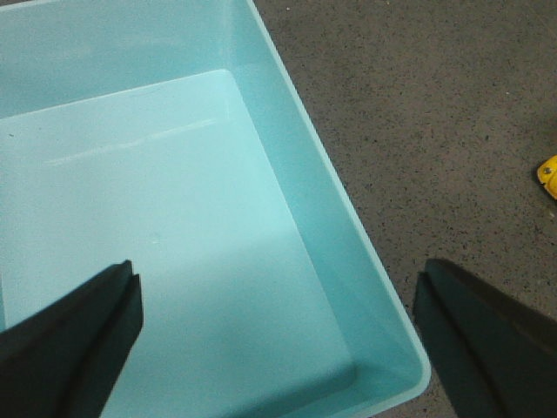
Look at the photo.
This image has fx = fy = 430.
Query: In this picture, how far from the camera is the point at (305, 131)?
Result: 27.3cm
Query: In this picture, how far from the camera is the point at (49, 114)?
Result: 37.7cm
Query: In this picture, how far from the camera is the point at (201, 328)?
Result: 30.5cm
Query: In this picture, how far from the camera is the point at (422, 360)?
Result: 20.7cm
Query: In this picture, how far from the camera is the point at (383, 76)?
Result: 42.9cm
